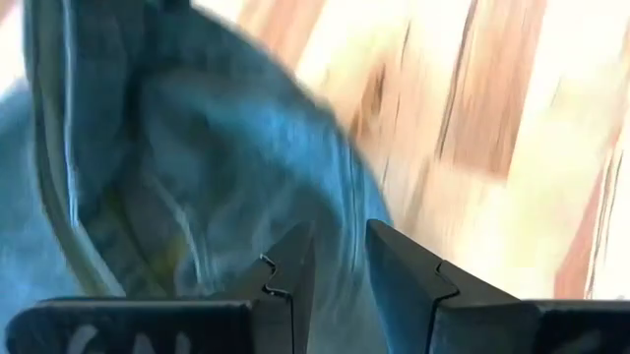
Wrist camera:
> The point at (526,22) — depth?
19.8 centimetres.
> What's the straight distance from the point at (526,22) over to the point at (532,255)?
14.5 centimetres.
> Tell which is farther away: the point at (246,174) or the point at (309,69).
The point at (309,69).
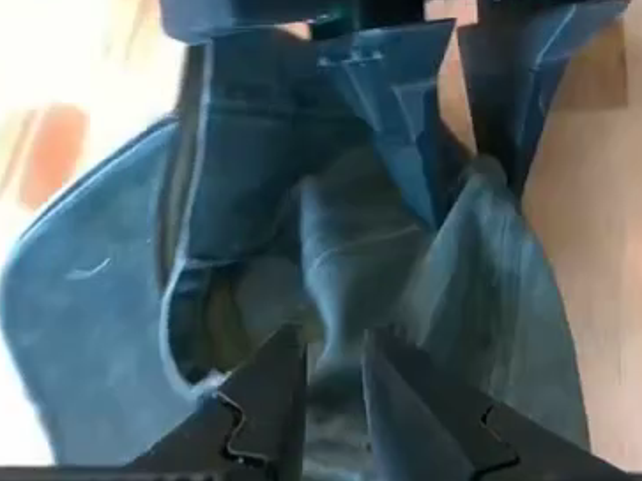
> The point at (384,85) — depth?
18.0 centimetres.
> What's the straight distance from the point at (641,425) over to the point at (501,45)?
13.7 centimetres.
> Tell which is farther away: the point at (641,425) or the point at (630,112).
The point at (630,112).
